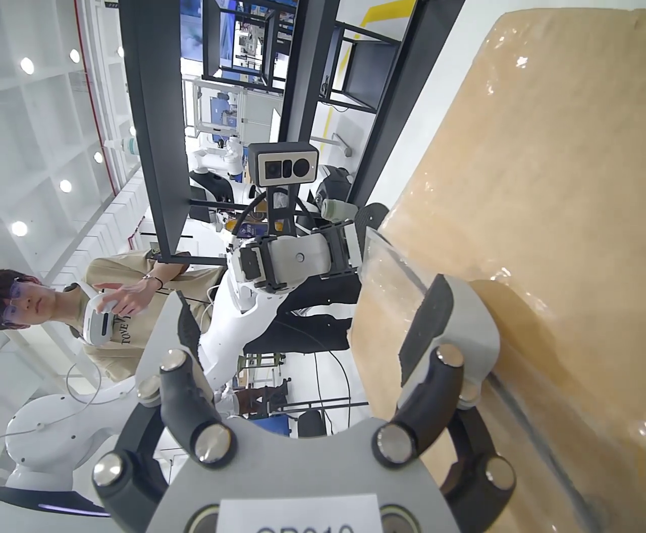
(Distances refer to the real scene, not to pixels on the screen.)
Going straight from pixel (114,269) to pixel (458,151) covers 98.5 centimeters.
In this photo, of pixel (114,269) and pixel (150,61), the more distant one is pixel (114,269).
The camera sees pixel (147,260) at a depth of 78.9 centimeters.
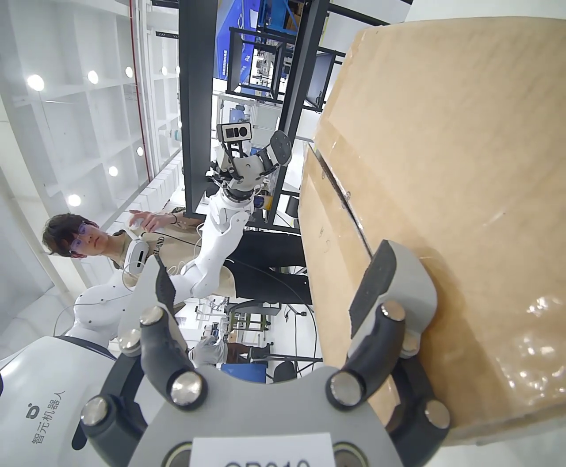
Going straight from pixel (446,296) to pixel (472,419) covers 3.7 centimeters.
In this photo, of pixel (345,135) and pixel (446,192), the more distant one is pixel (345,135).
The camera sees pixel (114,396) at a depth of 6.2 centimeters.
